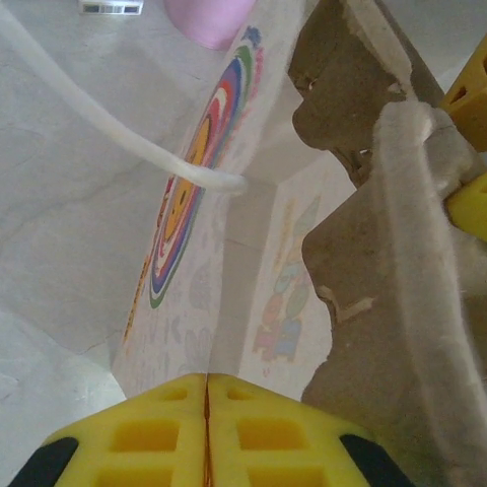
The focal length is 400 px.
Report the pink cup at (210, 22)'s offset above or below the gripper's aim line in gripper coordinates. Up: 97 mm
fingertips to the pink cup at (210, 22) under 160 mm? Nope
